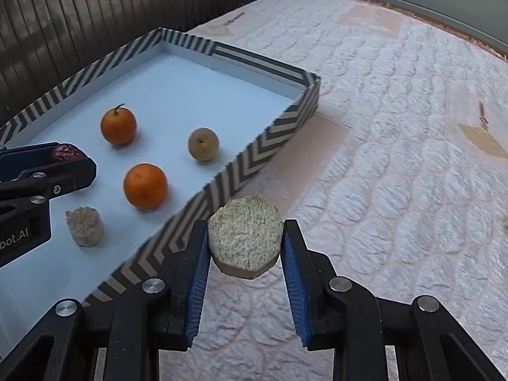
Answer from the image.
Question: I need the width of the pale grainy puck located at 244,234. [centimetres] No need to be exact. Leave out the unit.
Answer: 3

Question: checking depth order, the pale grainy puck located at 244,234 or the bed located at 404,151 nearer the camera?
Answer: pale grainy puck

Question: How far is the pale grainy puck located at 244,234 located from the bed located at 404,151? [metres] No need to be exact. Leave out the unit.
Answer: 0.19

